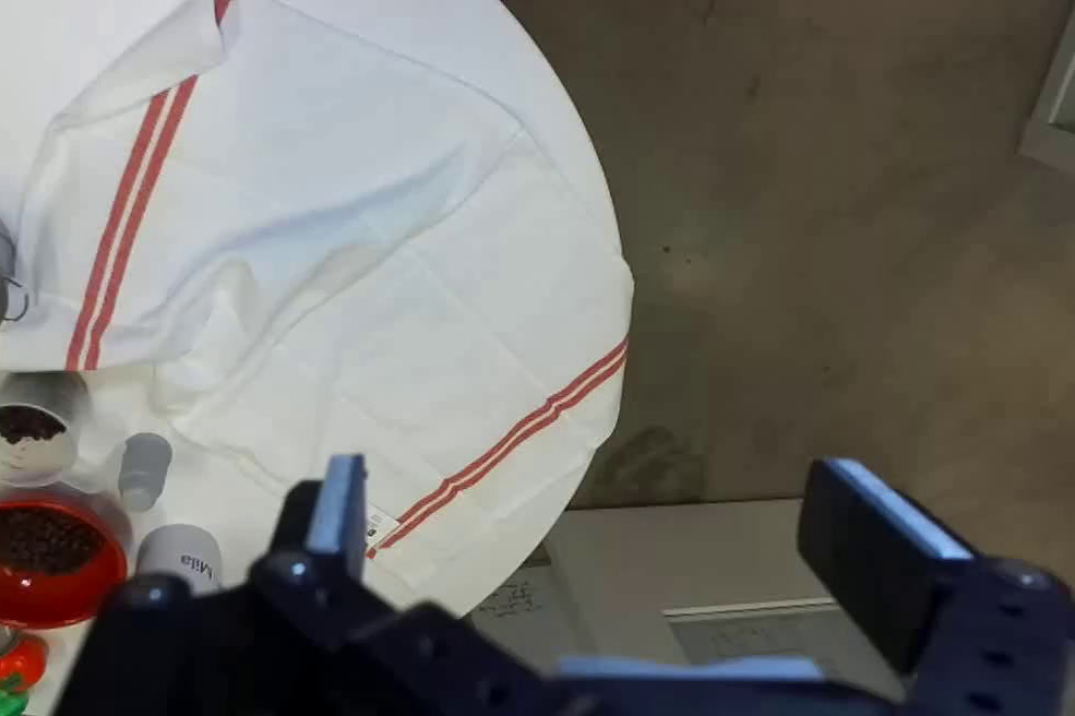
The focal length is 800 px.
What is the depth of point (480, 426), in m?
0.809
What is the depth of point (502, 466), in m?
0.846
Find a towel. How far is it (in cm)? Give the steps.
Location: (314, 238)
Endpoints: (47, 134), (612, 425)
Size in pixels = √((612 - 47)² + (425 - 134)²) = 636 px
Physical size ≈ 57.7 cm
Distance = focal length × physical size / size in pixels = 800 × 57.7 / 636 = 72.6 cm
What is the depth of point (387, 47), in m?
0.604
